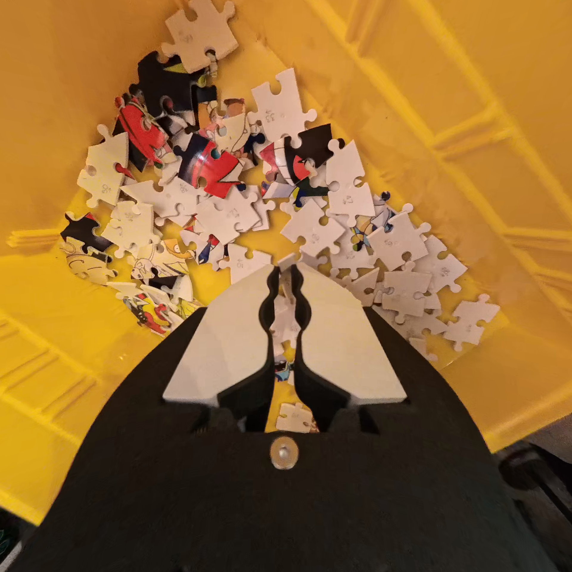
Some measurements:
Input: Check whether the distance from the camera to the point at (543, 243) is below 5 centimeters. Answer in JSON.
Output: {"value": false}
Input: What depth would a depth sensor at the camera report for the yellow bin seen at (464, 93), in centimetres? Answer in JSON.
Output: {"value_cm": 6.5}
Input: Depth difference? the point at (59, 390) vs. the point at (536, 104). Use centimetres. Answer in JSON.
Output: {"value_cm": 6.6}
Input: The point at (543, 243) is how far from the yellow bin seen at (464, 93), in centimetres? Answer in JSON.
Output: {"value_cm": 6.1}
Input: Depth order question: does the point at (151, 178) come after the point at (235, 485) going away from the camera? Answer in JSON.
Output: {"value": true}
